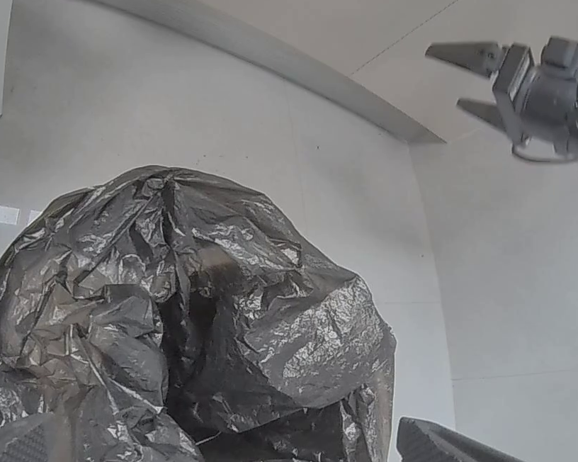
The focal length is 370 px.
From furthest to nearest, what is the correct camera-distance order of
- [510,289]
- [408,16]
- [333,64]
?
[510,289] → [333,64] → [408,16]

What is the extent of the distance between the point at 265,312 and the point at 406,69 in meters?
0.63

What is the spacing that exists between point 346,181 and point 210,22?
1.332 feet

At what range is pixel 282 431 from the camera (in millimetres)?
244

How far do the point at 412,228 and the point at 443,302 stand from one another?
202mm

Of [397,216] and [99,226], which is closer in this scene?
[99,226]

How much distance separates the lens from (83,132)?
0.41m

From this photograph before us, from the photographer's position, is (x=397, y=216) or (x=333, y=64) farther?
(x=397, y=216)

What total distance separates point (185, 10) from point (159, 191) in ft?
1.68

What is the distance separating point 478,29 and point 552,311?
57.7 centimetres

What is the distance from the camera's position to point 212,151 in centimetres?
54.8

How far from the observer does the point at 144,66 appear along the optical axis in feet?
1.66

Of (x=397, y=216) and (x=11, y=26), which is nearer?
(x=11, y=26)

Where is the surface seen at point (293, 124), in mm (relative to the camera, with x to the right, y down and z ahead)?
(12, -208, 708)

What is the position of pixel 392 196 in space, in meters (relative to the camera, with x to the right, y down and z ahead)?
(0.252, -0.083, 0.891)

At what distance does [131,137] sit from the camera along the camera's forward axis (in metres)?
0.46

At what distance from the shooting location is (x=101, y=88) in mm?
447

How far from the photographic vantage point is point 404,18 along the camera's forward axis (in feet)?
1.79

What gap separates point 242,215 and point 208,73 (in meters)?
0.48

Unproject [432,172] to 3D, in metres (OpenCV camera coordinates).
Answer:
(0.386, -0.156, 0.970)

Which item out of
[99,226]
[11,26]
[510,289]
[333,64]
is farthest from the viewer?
[510,289]

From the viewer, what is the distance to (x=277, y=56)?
68.0 centimetres

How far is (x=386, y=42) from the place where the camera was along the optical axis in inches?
23.61
